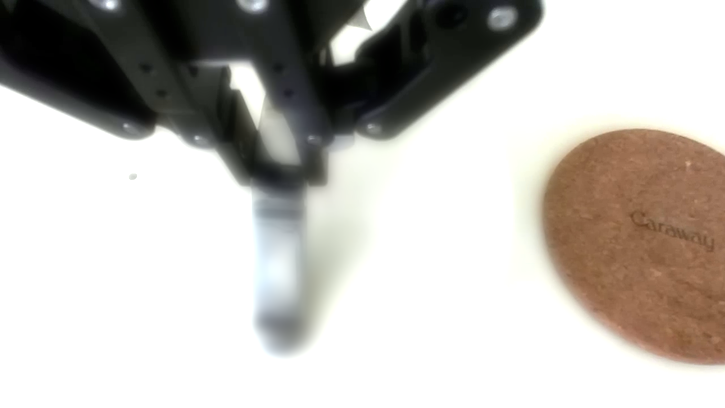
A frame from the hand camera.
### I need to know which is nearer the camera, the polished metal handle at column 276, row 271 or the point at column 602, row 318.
polished metal handle at column 276, row 271

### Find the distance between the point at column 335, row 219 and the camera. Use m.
0.191

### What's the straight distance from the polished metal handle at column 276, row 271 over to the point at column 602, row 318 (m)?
0.240

